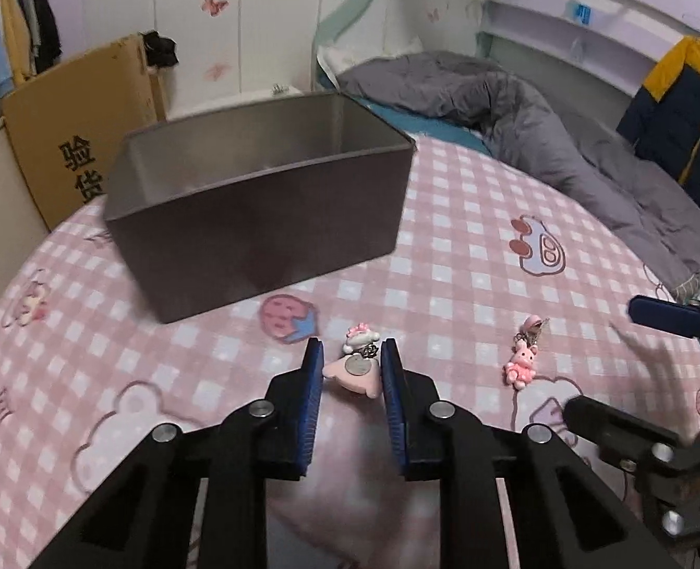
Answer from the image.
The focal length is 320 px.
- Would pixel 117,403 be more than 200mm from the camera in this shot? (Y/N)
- N.
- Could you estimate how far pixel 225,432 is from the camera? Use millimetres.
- 69mm.
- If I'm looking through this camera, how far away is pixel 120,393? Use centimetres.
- 12cm.
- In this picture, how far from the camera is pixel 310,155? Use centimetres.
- 22cm.
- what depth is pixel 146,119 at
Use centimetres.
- 71cm.
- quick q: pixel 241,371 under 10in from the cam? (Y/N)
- Y.
